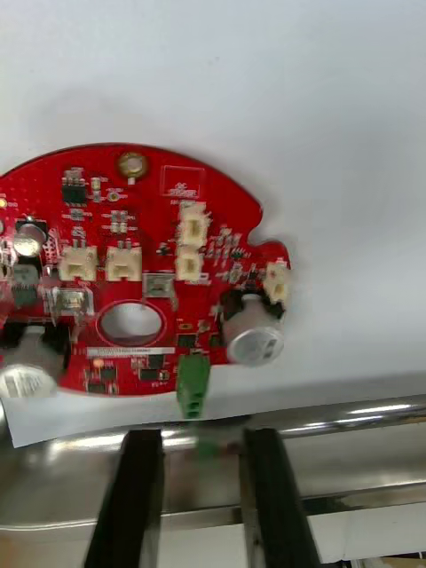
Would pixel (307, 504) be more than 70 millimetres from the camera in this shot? yes
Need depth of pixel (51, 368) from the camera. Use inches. 3.8
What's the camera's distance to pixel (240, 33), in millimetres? 80
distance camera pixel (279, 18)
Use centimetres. 7.9
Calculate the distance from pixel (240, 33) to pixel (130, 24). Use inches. 1.0
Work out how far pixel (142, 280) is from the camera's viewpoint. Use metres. 0.096
